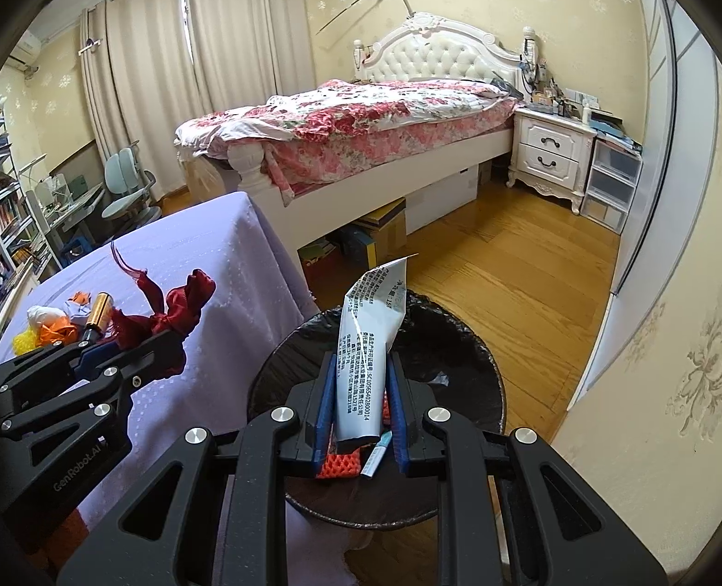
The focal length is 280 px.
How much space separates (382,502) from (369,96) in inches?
49.79

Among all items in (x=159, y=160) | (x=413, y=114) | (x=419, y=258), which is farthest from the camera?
(x=159, y=160)

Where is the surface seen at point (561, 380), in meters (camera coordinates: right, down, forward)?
(0.611, 0.270, 0.682)

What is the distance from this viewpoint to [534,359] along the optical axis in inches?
29.70

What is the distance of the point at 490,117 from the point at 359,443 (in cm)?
159.6

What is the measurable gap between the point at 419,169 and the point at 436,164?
12.2 centimetres

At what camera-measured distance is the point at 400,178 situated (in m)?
1.02

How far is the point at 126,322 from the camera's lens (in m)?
0.11

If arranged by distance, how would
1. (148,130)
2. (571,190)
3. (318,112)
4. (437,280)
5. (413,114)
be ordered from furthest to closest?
(148,130) > (571,190) > (437,280) > (413,114) > (318,112)

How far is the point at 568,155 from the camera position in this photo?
1172 millimetres

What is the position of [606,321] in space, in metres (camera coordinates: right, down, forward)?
(0.920, 0.108, 0.769)

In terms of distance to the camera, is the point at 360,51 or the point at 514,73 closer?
the point at 514,73

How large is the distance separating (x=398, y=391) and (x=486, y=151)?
1629mm

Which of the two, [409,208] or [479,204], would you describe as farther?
[479,204]

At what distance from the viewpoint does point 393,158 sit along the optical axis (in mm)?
941

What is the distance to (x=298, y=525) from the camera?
0.18 metres

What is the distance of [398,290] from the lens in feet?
0.46

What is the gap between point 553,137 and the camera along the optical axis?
3.883ft

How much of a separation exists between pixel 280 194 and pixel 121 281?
19.89 inches

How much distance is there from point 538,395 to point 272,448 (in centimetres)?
84.7

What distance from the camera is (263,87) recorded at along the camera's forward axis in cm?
232.2

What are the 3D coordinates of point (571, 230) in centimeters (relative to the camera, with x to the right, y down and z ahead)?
(115.1, -34.0, 121.8)
